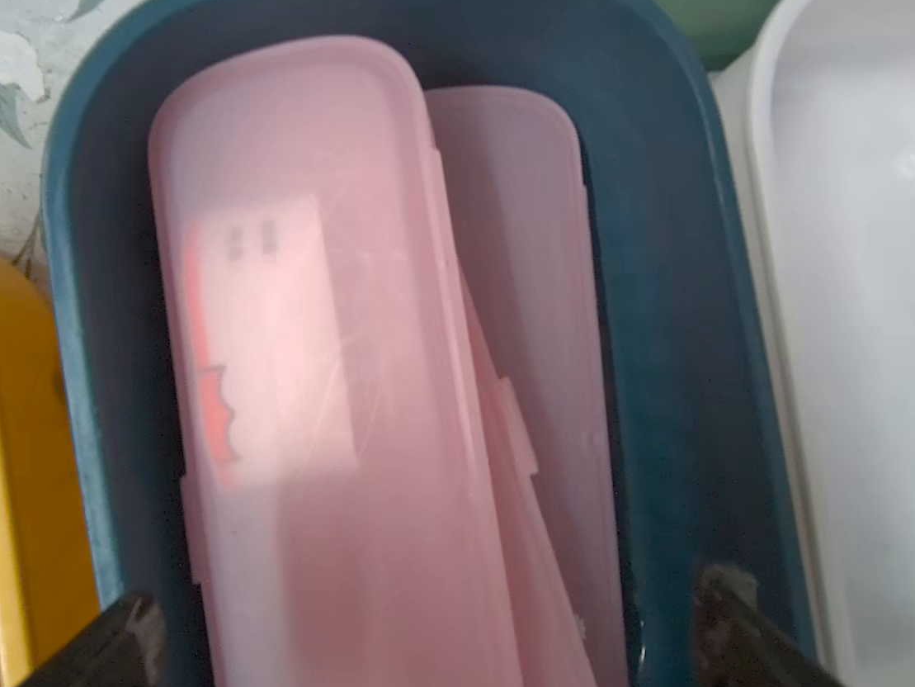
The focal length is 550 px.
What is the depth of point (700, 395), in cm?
16.5
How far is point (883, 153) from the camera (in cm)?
23.4
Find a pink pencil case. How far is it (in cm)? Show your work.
Position in the image: (338, 499)
Endpoints: (187, 464), (480, 418)
Size in pixels = sqrt((480 - 187)^2 + (464 - 418)^2) = 297 px
True size ≈ 7.4 cm
Distance = focal length * true size / size in pixels = 550 * 7.4 / 297 = 13.7 cm
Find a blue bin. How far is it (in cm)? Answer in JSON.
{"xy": [536, 21], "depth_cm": 15.6}
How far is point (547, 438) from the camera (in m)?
0.179
